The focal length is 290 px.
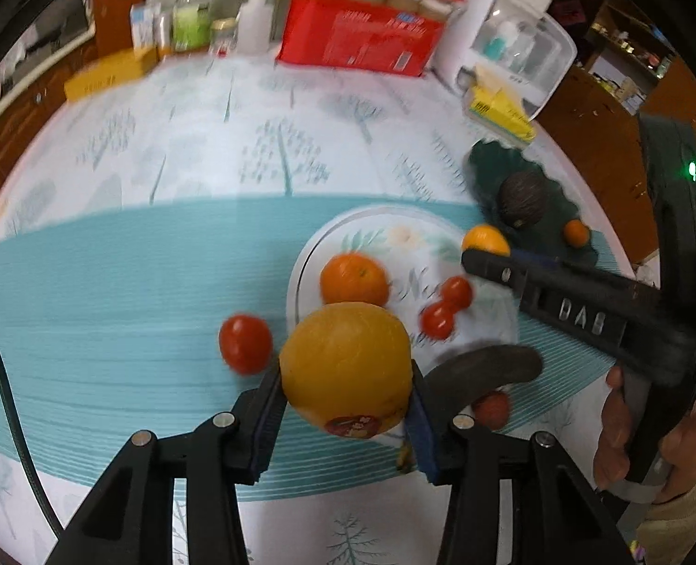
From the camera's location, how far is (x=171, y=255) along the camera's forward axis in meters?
0.182

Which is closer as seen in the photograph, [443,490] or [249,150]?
[443,490]

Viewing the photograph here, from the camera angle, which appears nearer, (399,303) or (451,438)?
(451,438)

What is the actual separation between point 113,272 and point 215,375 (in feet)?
0.384

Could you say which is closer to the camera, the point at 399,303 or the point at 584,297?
the point at 584,297

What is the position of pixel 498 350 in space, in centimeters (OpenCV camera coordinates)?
(10.6, 4.6, 17.7)

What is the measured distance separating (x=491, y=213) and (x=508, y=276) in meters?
0.196

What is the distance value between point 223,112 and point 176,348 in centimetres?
27.6

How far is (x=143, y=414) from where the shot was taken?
13.0cm

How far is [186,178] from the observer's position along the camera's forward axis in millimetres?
217

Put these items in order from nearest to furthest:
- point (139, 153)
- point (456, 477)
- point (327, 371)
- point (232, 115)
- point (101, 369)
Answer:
point (456, 477), point (327, 371), point (101, 369), point (139, 153), point (232, 115)

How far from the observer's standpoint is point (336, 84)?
0.359 metres

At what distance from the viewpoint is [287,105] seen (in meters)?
0.302

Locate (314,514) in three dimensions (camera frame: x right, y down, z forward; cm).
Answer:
(-1.9, 13.9, 12.9)

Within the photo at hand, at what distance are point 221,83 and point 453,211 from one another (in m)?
0.363

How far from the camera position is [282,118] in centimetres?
28.5

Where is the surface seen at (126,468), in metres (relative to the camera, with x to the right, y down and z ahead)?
(-0.059, 0.049, 0.046)

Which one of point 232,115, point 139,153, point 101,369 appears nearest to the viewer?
point 101,369

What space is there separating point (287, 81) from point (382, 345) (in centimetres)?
41.0

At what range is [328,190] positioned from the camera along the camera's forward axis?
0.245 m

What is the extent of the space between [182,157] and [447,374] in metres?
0.295

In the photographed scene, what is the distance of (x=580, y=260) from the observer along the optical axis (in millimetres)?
296

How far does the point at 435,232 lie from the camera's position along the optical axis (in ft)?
0.829
